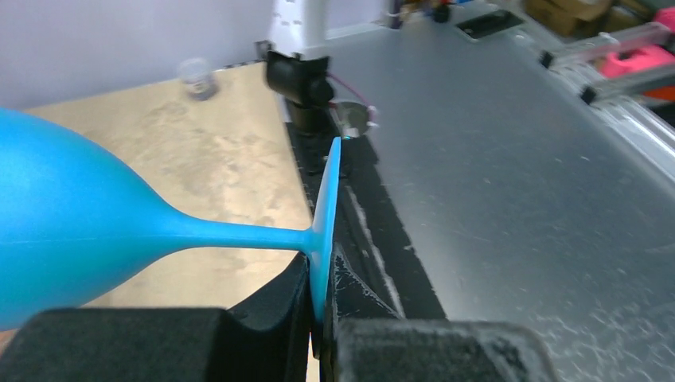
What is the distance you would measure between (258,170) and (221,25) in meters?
0.352

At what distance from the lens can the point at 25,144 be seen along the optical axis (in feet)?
0.332

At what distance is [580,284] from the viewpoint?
403 millimetres

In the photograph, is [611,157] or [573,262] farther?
[611,157]

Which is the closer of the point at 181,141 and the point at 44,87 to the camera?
the point at 181,141

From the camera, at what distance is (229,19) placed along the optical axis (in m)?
0.676

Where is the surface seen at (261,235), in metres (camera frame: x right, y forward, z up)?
(-0.029, 0.121, -0.014)

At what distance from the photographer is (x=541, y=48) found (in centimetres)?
68.5

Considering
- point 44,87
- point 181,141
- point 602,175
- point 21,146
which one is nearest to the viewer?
point 21,146

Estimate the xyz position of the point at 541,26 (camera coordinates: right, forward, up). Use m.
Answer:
(0.438, 0.744, 0.369)

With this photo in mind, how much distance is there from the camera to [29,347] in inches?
1.24

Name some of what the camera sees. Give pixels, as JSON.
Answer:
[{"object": "small clear jar", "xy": [197, 77]}]

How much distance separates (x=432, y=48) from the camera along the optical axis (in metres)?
0.702

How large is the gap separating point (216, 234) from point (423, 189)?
40.8cm

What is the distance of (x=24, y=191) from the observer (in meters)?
0.096

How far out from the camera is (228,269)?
1.433 feet

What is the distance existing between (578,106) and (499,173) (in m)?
0.229

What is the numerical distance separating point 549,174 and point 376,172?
10.02 inches
